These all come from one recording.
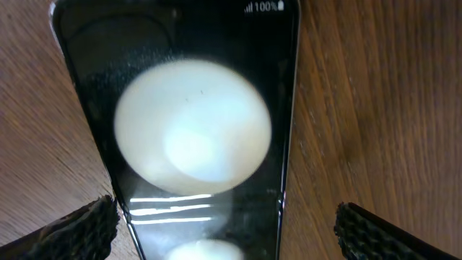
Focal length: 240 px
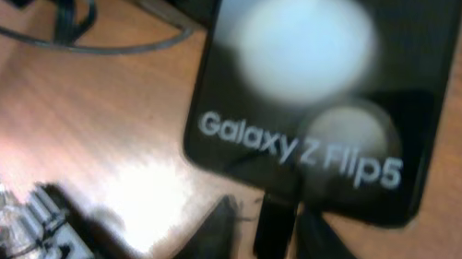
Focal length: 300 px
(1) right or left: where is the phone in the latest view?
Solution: right
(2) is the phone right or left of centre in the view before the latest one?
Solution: left
